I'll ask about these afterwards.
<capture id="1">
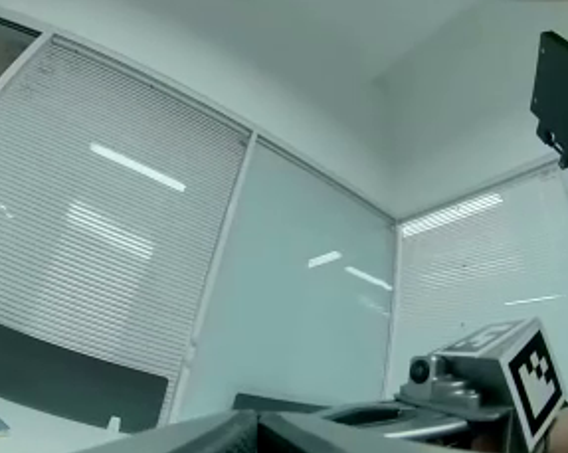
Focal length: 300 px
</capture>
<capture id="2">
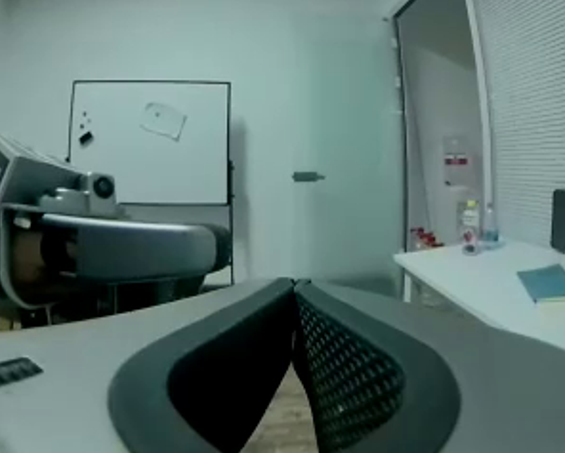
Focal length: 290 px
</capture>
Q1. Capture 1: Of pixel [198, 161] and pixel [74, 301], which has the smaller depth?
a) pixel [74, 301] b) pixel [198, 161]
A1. a

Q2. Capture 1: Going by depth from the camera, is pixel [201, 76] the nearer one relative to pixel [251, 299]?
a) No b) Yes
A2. a

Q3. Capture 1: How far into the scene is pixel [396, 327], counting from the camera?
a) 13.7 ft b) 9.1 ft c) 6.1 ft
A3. c

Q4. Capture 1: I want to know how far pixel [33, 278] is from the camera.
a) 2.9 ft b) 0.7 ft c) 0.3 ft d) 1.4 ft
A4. a

